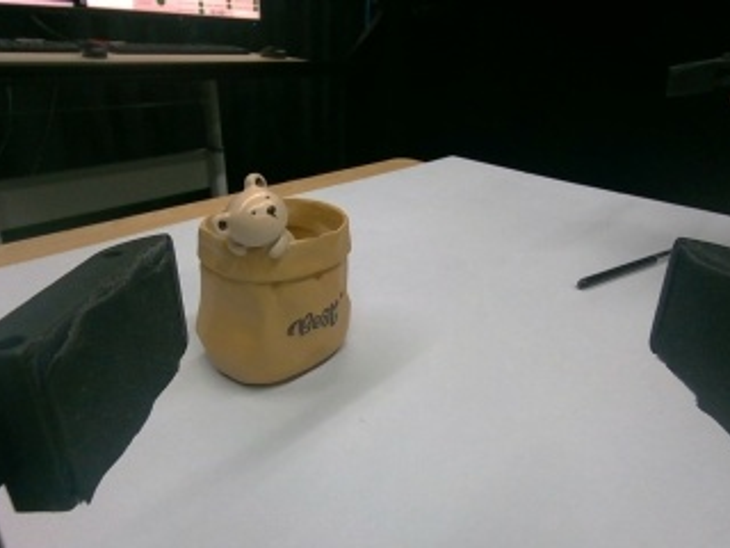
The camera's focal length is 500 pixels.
1. Quick one: the spot at pixel (x=630, y=106) nearer the lens than the tan pot near (x=274, y=293)?
No.
2. Quick one: the spot at pixel (x=521, y=208) nearer the lens than the spot at pixel (x=653, y=272)?
No.
3. Quick one: the spot at pixel (x=85, y=211) nearer the lens than the spot at pixel (x=416, y=366)?
No.
4. Quick one: the spot at pixel (x=254, y=444) nearer the lens than the spot at pixel (x=617, y=202)?
Yes.
5. Q: distance between the tan pot near (x=274, y=293) and the spot at pixel (x=254, y=444)?
Approximately 0.069 m.
6. Measure how far the spot at pixel (x=85, y=211) and the spot at pixel (x=630, y=106) are from each other.
Approximately 1.648 m.
